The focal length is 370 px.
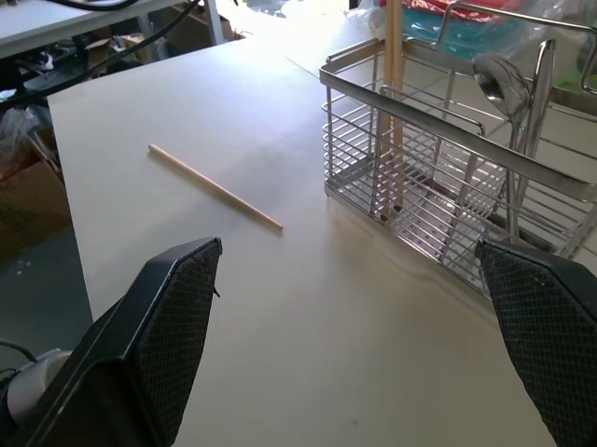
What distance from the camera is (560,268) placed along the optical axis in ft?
0.24

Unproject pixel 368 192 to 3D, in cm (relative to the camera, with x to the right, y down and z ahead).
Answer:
(7.7, -3.2, 37.3)

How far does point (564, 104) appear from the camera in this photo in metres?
0.23

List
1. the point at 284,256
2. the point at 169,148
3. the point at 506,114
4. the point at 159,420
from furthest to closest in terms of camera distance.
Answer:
1. the point at 169,148
2. the point at 284,256
3. the point at 506,114
4. the point at 159,420

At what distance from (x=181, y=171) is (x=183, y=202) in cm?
5.9

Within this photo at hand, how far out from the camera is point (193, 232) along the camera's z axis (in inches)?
14.50

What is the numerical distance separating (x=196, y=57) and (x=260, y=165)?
379mm

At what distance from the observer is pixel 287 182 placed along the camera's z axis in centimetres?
41.4

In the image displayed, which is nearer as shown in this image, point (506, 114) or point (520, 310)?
point (520, 310)

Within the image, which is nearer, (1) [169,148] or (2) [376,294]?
(2) [376,294]

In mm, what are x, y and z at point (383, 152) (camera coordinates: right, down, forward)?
(78, -62, 316)

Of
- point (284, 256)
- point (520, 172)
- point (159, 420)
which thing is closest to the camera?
point (159, 420)

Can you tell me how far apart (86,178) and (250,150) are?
20.3cm

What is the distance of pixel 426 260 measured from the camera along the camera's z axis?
0.32 meters

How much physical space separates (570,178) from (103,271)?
36.0 cm

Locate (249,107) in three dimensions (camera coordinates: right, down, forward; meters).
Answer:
(-0.064, -0.171, 0.541)

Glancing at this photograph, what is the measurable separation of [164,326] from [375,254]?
28.0 cm

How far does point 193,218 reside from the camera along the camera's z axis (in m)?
0.38

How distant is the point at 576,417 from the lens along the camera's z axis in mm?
65

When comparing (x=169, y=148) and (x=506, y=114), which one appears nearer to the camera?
(x=506, y=114)

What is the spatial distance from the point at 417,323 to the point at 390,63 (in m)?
0.22

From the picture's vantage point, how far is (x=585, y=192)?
18.3 cm

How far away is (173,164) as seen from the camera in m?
0.46
